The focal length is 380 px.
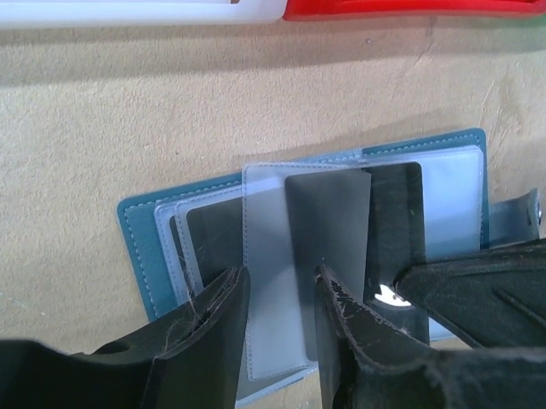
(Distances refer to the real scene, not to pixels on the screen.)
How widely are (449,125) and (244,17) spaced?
12.2cm

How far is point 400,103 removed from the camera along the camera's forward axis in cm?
17.4

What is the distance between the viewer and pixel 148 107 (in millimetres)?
139

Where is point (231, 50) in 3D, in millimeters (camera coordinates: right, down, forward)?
(-15, -57, 144)

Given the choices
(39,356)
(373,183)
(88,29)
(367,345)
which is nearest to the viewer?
(39,356)

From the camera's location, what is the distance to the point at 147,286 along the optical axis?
150 millimetres

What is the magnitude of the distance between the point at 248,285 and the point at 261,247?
0.016 metres

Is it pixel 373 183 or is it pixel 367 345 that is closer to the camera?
pixel 367 345

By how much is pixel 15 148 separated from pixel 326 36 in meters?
0.119

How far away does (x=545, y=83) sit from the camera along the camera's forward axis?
8.03 inches

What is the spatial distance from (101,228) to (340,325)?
0.097m

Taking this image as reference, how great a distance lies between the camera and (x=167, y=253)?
0.486 feet

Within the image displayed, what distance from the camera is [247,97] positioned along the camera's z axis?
150 millimetres

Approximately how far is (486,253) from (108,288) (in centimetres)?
14.6

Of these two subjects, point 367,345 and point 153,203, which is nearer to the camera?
point 367,345

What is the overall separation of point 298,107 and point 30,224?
0.106 meters

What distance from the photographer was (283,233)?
0.159 metres

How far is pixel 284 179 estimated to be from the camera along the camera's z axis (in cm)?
15.6

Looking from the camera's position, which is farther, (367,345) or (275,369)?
(275,369)

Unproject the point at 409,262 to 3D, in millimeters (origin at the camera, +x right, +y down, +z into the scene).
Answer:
(58, 24, 158)

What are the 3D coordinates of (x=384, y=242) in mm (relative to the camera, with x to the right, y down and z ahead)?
(47, 16, 157)

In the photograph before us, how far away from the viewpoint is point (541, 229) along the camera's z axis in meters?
0.229

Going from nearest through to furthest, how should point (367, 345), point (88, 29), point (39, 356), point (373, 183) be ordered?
point (39, 356)
point (367, 345)
point (88, 29)
point (373, 183)
